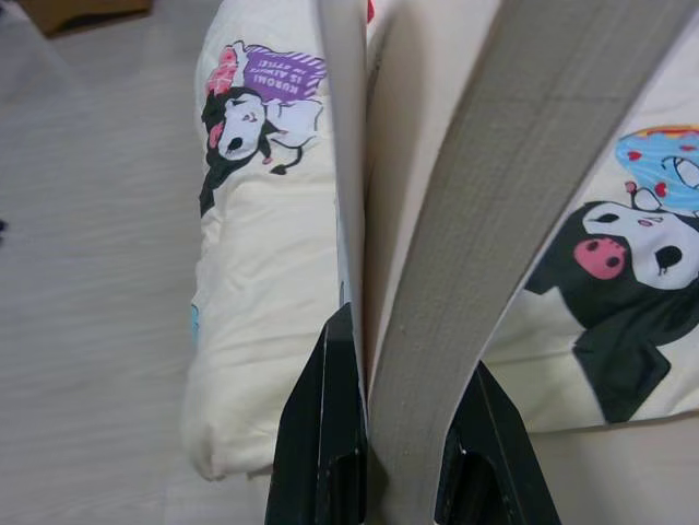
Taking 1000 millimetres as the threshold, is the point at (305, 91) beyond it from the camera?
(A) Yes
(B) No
B
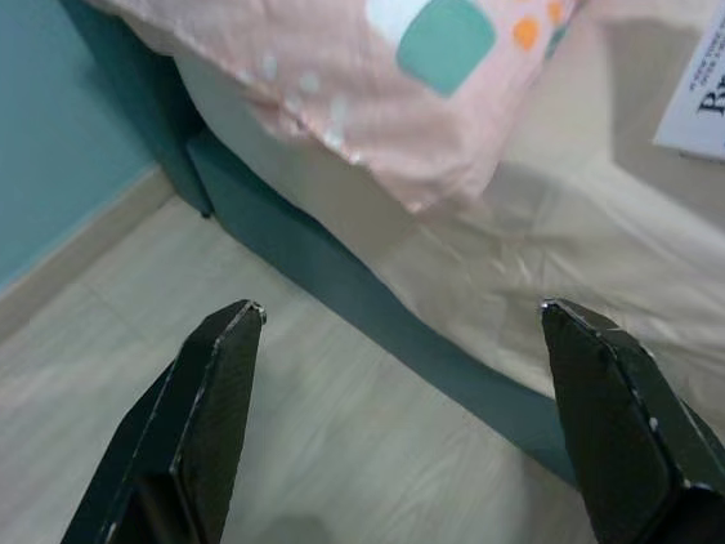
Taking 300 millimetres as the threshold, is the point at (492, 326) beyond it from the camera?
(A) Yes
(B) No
A
